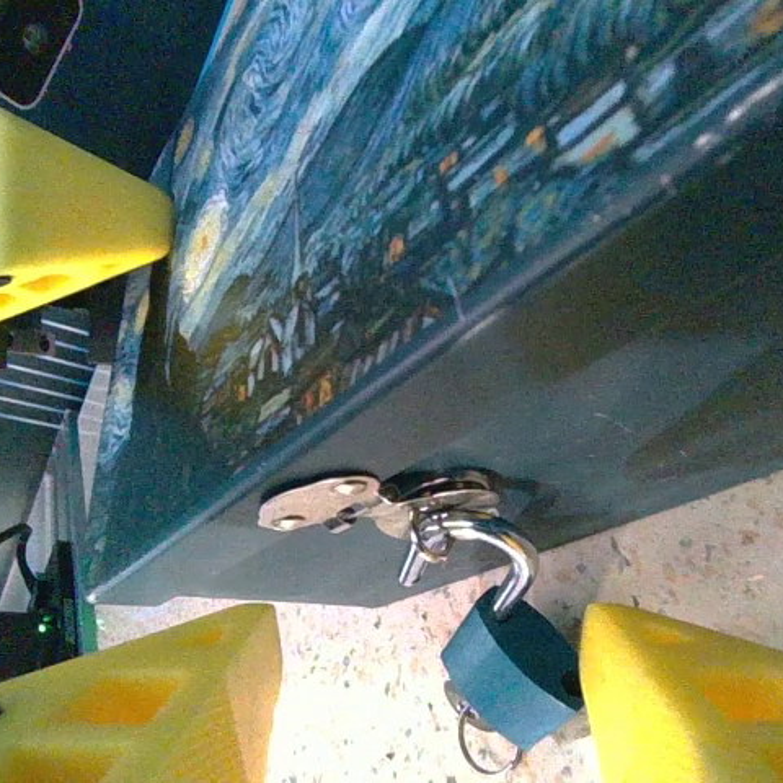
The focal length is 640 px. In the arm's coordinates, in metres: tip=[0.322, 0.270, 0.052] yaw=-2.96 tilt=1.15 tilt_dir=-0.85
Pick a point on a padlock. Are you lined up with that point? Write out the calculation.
Padlock: pixel (509, 664)
Spot straight below the gripper: (557, 644)
Gap right in the picture ≈ -0.006 m
Gap up in the picture ≈ -0.003 m
Picture right, in the arm's axes = (cos(yaw), sin(yaw)) = (cos(-2.96), sin(-2.96)) = (-0.984, -0.181)
Picture up, in the arm's axes = (-sin(yaw), cos(yaw)) = (0.181, -0.984)
Move = gap right × picture right + gap up × picture up = -0.006 × (-0.984, -0.181) + (-0.003) × (0.181, -0.984) = (0.005, 0.004) m
Target = tip + move = (0.322, 0.270) + (0.005, 0.004) = (0.327, 0.274) m
Distance to move = √(0.005² + 0.004²) = 0.006 m
Lined up (within 0.02 m)? 0.006 < 0.02, so yes
